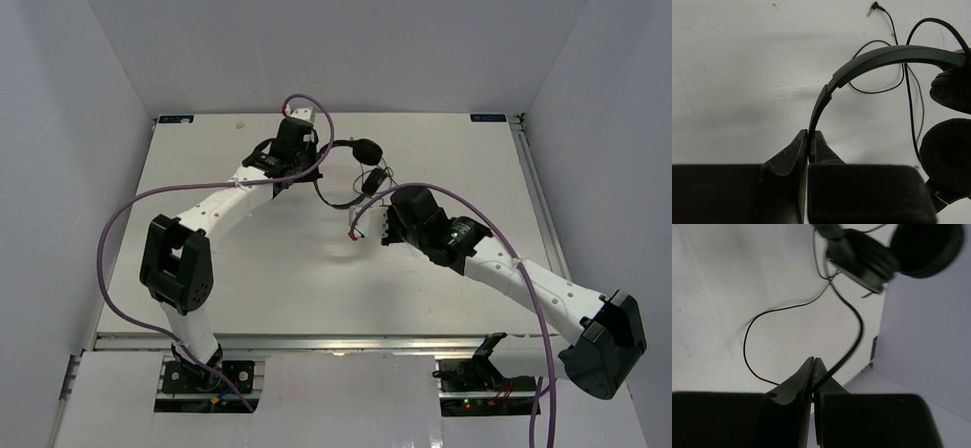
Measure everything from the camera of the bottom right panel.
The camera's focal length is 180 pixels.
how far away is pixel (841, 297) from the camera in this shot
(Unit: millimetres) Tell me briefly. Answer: In camera coordinates, pixel (841, 297) has a depth of 413 millimetres.
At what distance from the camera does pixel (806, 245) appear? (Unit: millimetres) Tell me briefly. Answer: From where the picture was taken, pixel (806, 245) is about 308 millimetres away.
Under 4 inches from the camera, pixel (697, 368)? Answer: no
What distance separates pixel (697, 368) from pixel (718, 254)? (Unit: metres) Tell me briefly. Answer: As the crow flies, pixel (697, 368) to pixel (718, 254) is 0.157 metres.
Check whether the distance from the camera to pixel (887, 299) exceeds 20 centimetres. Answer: yes
